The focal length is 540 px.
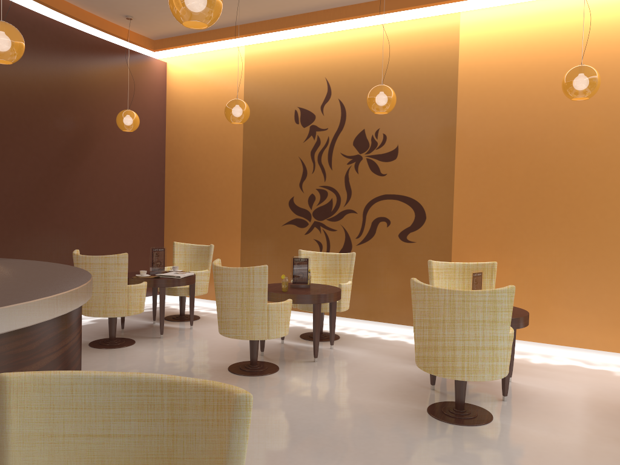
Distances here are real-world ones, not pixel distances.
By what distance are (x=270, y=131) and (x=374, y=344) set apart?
335 cm

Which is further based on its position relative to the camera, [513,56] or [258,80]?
[258,80]

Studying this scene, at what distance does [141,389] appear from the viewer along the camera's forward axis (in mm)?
1592

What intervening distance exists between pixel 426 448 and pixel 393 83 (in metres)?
4.63

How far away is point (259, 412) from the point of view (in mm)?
3963

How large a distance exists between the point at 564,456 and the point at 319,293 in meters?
2.58

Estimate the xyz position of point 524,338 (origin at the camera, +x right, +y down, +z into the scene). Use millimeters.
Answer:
(2406, 1188, 6036)

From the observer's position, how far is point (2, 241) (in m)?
6.13

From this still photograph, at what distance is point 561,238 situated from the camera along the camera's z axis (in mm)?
5830

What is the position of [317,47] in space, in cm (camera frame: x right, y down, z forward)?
(10, -249, 722)

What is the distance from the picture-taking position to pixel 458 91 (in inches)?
249

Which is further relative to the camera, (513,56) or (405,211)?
(405,211)

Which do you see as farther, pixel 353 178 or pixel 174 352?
pixel 353 178

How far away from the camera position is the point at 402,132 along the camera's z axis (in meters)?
6.68

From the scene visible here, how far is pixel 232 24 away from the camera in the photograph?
23.9 feet

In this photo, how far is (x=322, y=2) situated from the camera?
6.43 metres

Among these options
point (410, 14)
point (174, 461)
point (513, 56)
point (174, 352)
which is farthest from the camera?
point (410, 14)

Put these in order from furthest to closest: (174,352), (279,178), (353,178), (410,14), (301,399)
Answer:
(279,178)
(353,178)
(410,14)
(174,352)
(301,399)

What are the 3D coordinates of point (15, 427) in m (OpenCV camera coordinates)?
(-0.81, 0.53, 1.47)

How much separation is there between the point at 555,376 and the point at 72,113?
6442 millimetres

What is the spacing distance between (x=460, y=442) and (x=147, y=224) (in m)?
6.12

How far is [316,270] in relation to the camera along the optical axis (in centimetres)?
669

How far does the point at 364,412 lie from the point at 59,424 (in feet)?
9.25
